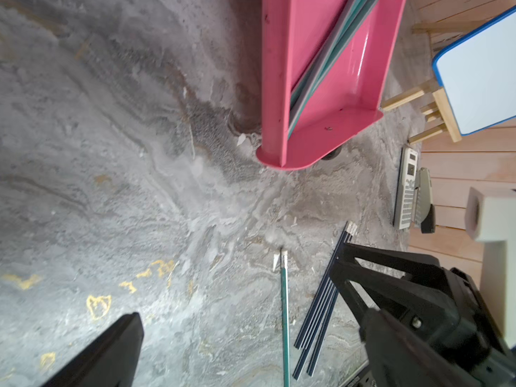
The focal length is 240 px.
<question>how far do the fingers have to go forward to get to the teal pencil
I need it in mm. Reply in plain English.</question>
<answer>Still 142 mm.</answer>
<question>What lateral offset do the fingertips have to make up to be aligned with the teal pencil? I need it in mm. Reply in plain English.</question>
<answer>Estimate: 35 mm right.</answer>
